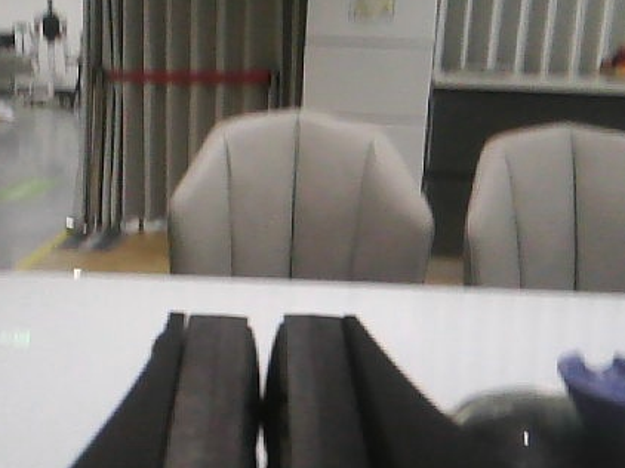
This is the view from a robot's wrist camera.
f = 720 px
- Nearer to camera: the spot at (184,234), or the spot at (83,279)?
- The spot at (83,279)
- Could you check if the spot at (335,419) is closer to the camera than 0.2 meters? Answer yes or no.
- Yes
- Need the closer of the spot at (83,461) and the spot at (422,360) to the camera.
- The spot at (83,461)
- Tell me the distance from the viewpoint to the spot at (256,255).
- Approximately 1.356 meters
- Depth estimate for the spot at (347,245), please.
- Approximately 1.355 meters
